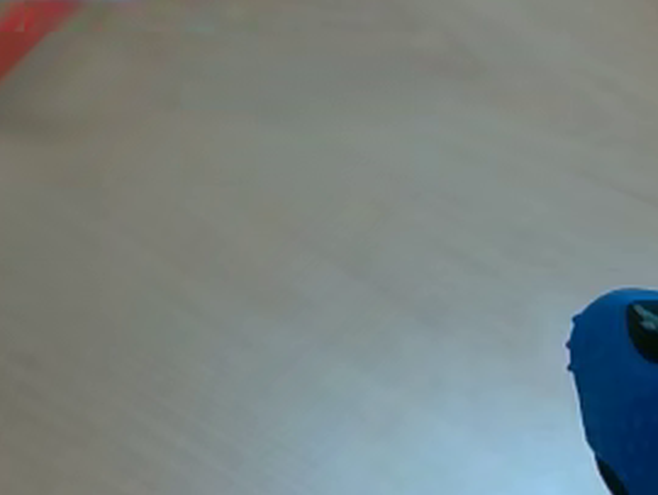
**Let me check the distance from point (57, 491) to point (488, 188). (Unit: centimeters)**
19.7

**How far into the scene is point (261, 162), counting from the camera in centimeters?**
36.6

**Of the two, point (30, 8) and point (57, 491), which one is farther back?**
point (30, 8)

